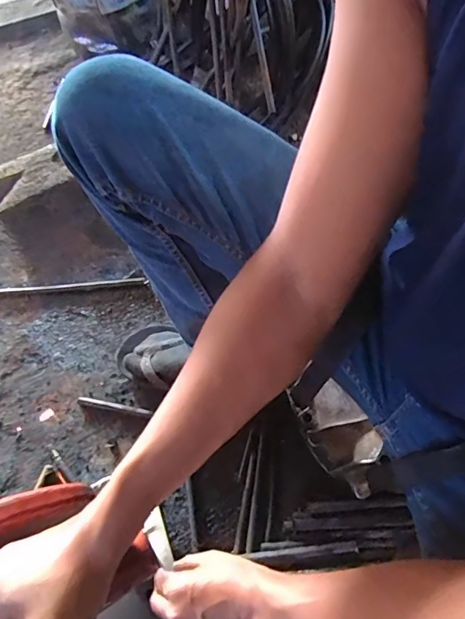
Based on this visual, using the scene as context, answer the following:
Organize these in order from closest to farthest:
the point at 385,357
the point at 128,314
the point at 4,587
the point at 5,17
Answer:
the point at 4,587
the point at 385,357
the point at 128,314
the point at 5,17

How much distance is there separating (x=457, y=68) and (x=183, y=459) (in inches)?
11.49

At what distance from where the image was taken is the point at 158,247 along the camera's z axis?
1.459ft

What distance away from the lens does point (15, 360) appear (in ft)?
2.477

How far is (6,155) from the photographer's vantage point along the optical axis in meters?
0.983

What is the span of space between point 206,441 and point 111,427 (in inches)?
16.54

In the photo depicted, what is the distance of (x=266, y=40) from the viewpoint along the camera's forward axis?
0.739m

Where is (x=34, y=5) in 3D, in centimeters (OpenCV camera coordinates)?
(-57.5, -88.5, 122.8)

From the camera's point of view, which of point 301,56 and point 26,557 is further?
point 301,56

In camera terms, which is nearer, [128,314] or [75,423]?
[75,423]

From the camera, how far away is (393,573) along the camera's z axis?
13.20 inches

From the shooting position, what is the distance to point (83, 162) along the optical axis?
36.4 cm

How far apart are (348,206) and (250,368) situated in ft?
0.445

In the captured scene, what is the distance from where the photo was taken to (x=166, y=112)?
0.353 m

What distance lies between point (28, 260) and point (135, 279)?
8.19 inches

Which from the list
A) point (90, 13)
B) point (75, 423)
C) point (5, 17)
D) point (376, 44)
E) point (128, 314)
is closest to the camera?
point (376, 44)

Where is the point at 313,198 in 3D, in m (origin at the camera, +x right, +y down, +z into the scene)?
(0.051, -0.069, 0.264)

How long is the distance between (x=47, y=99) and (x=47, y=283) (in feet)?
1.813

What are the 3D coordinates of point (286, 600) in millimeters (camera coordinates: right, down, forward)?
(46, 246, 381)

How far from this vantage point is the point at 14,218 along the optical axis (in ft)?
2.740

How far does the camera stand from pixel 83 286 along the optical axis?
0.812 meters

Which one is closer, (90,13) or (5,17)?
(90,13)

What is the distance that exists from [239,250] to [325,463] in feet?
1.321
